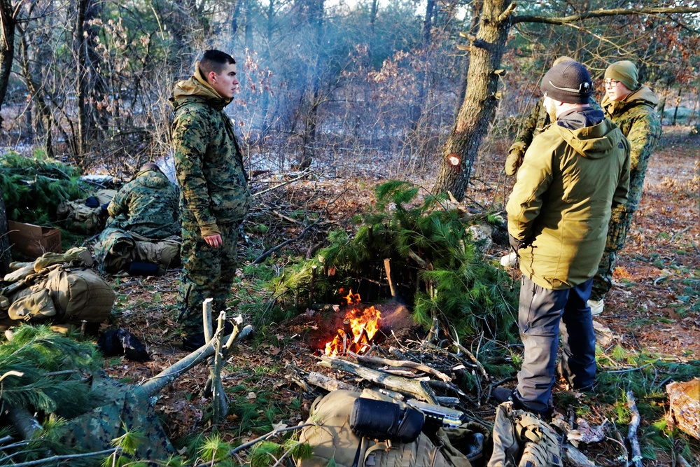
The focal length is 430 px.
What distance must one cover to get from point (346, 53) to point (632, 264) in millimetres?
12024

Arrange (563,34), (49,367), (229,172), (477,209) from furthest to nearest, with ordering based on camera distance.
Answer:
1. (563,34)
2. (477,209)
3. (229,172)
4. (49,367)

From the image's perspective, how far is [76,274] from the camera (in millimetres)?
3904

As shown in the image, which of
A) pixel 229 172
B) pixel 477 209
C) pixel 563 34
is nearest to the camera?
pixel 229 172

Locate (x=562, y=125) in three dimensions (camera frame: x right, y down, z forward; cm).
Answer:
(139, -70, 283)

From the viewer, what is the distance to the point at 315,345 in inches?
163

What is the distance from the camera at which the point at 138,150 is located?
9.87 m

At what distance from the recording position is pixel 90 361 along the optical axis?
9.09ft

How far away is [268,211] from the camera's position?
7.65 meters

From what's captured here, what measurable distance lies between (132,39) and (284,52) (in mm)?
4157

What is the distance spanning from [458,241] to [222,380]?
258cm

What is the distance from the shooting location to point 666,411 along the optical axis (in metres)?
3.43

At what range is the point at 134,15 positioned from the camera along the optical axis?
11.7 metres

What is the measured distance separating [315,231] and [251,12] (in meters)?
13.0

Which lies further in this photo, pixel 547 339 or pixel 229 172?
pixel 229 172

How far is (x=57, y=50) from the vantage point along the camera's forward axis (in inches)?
379

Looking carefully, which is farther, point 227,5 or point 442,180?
point 227,5

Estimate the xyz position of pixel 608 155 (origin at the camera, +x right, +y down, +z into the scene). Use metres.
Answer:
(1.75, -0.53, 2.94)

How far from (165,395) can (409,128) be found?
10906 mm

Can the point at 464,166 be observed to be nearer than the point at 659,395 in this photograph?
No

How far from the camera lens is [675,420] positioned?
3244 millimetres

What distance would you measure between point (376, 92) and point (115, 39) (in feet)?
24.7

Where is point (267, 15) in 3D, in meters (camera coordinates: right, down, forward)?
(-3.37, -8.87, 17.59)
